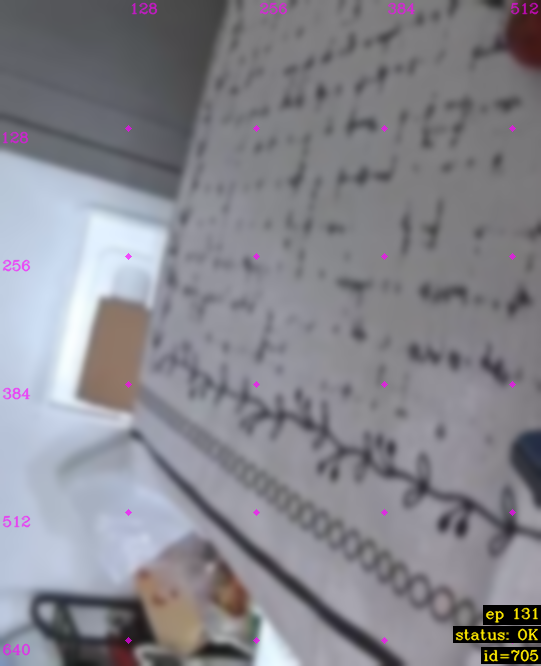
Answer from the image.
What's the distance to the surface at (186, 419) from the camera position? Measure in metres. 0.428
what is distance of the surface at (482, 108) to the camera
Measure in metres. 0.245
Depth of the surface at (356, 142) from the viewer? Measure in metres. 0.316
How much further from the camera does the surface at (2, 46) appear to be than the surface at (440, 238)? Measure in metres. 1.270
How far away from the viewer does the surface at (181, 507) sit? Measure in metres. 0.437
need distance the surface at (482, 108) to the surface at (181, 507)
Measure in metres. 0.292
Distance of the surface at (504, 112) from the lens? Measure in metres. 0.237
